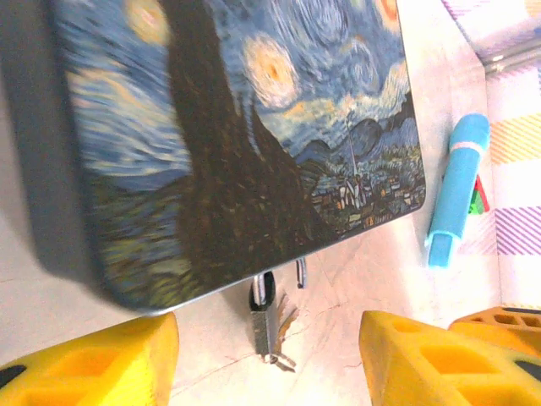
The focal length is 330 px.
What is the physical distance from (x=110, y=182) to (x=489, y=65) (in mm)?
812

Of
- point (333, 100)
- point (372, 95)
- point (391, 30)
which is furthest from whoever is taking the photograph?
point (391, 30)

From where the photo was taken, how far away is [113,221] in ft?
0.22

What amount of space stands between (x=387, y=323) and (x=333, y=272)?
163 millimetres

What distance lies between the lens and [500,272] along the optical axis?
0.62 meters

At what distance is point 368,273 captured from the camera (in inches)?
10.76

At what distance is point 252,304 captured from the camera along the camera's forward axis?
6.18 inches

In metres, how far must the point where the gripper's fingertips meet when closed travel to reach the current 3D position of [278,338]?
0.11

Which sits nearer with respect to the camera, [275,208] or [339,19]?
[275,208]

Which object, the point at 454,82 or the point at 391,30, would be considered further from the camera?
the point at 454,82

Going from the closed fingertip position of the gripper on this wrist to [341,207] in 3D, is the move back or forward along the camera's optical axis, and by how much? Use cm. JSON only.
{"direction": "forward", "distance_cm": 3.1}

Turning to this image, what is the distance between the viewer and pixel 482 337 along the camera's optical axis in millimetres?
170

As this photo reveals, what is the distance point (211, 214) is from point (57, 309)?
0.273ft

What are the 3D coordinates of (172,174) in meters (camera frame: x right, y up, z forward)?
(-0.022, 0.007, 0.077)

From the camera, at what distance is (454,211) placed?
36.0 cm

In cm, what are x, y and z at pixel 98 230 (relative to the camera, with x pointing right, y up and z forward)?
(-3.3, -0.5, 6.5)

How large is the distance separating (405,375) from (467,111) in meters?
0.58

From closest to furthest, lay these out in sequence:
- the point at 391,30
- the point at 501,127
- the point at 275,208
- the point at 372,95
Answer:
the point at 275,208 → the point at 372,95 → the point at 391,30 → the point at 501,127

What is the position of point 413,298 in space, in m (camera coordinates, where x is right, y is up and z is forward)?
(0.147, -0.094, 0.328)

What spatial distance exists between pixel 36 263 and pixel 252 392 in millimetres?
127

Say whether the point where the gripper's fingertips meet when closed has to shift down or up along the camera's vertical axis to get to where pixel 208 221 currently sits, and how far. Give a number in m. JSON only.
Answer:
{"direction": "up", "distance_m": 0.031}

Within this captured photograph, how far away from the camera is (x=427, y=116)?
40.1 centimetres

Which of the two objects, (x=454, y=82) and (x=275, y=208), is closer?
(x=275, y=208)

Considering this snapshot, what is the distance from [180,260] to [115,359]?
24 millimetres

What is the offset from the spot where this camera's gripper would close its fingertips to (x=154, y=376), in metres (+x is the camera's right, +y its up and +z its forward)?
(-0.026, -0.004, -0.018)

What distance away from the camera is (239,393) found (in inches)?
6.87

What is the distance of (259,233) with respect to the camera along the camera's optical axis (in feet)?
0.31
